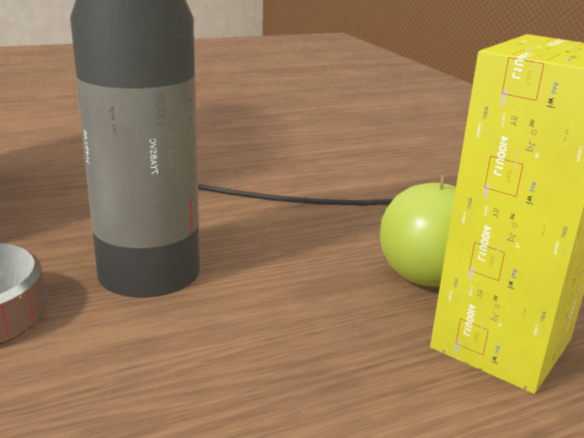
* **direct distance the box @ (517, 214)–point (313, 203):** 0.277 meters
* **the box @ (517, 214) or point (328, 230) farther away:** point (328, 230)
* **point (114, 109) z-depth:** 0.403 meters
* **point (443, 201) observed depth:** 0.458 meters
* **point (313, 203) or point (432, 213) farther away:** point (313, 203)
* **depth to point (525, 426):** 0.363 meters
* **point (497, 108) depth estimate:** 0.343 meters
